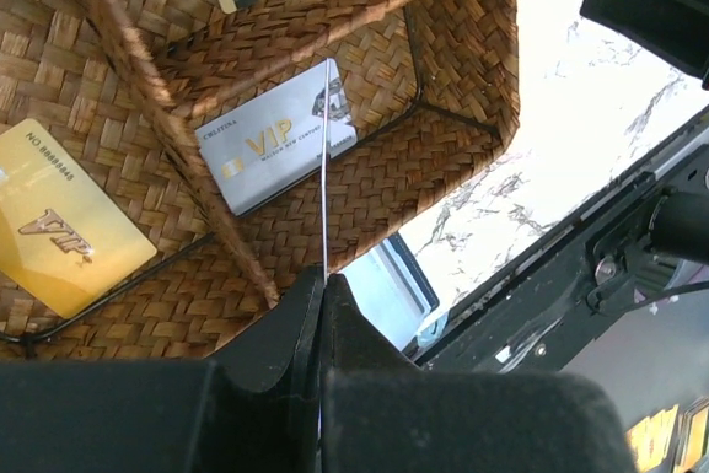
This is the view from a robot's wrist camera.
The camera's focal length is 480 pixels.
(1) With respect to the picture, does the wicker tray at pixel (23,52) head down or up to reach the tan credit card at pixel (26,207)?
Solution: down
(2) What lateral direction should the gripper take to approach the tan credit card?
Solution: left
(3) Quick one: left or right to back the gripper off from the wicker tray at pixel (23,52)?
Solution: right
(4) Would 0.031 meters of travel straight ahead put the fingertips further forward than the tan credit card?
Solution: no
